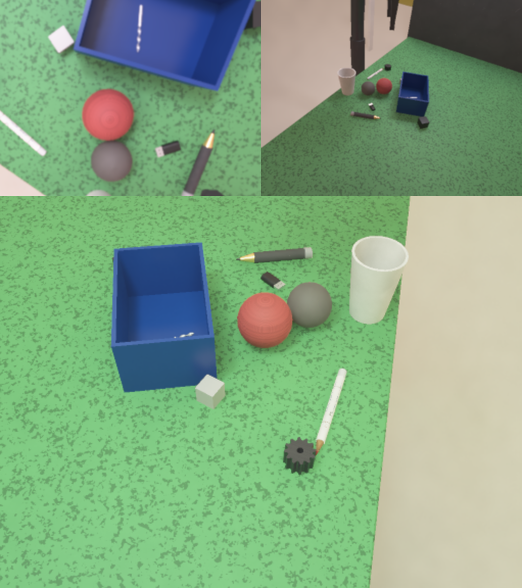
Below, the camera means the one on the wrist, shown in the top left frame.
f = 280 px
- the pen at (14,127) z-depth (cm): 36.9
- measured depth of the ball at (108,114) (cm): 33.3
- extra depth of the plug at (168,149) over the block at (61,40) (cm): 5.4
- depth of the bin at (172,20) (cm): 39.7
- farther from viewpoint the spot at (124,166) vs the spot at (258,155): spot at (258,155)
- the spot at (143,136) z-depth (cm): 41.2
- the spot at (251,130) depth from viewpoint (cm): 43.7
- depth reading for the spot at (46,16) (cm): 37.1
